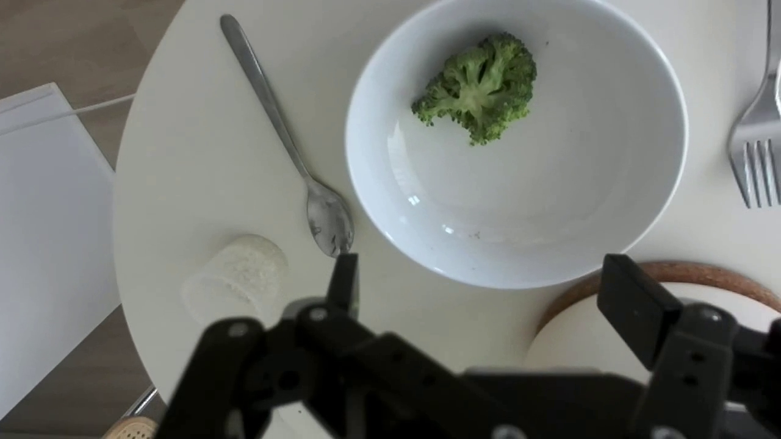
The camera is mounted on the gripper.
<question>Width of the broccoli greater than 4.3 cm? Answer yes or no.</question>
<answer>yes</answer>
<question>Estimate the camera's range to the white bowl. I need it in centimetres. No need to be exact.</question>
<answer>approx. 29 cm</answer>
<question>What depth does the camera see the broccoli at? I need it in centimetres. No need to be exact.</question>
<answer>approx. 25 cm</answer>
